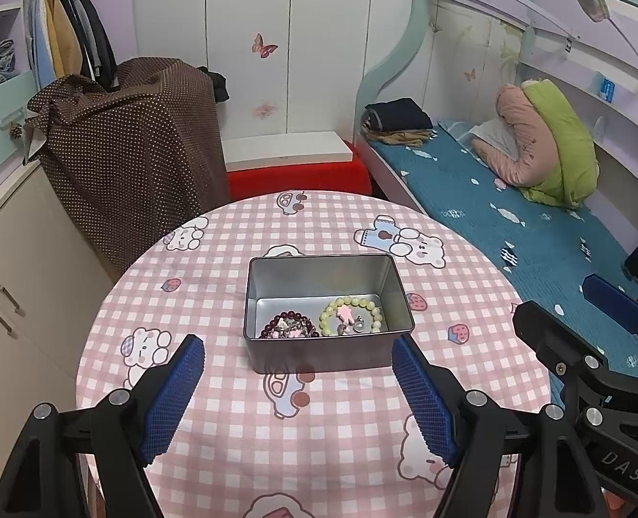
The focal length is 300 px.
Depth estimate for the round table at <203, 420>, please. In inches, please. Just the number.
9.1
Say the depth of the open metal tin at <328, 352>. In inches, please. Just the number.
9.8
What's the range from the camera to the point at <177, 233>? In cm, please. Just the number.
41.8
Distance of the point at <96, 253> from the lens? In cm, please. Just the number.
93.1
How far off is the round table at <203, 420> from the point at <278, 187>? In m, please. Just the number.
1.221
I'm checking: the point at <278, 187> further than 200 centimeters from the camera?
No
